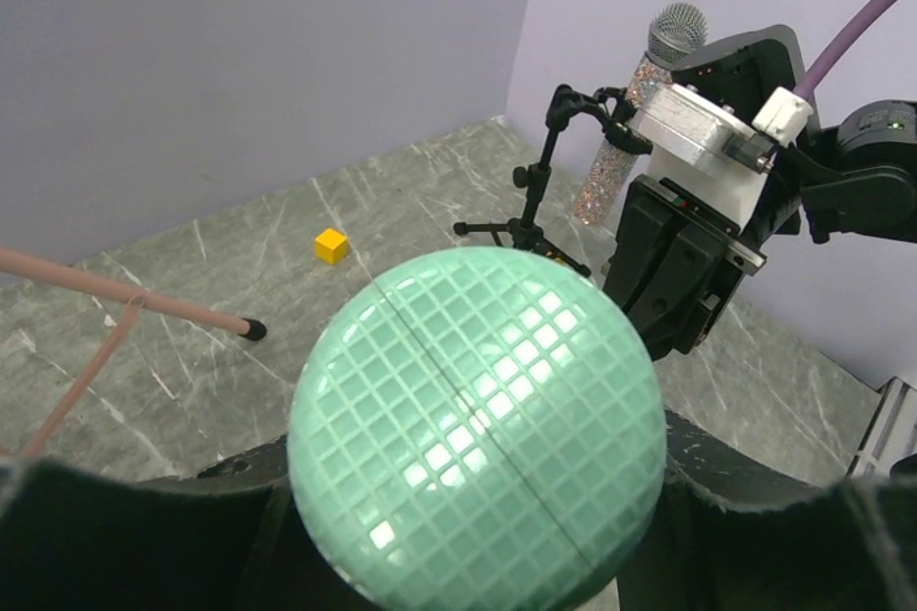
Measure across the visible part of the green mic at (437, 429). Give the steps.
Actual size ≈ 5.1 cm
Opposite edges: (289, 429), (664, 429)
Size in the image = 664 - 289 = 375 px
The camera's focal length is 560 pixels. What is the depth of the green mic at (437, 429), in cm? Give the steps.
Distance = focal length * actual size / size in the image = 560 * 5.1 / 375 = 7.6 cm
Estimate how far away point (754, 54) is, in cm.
30.7
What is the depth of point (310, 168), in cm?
71.2
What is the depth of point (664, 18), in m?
0.477
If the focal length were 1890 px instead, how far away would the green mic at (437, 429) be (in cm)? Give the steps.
Distance = focal length * actual size / size in the image = 1890 * 5.1 / 375 = 25.7 cm
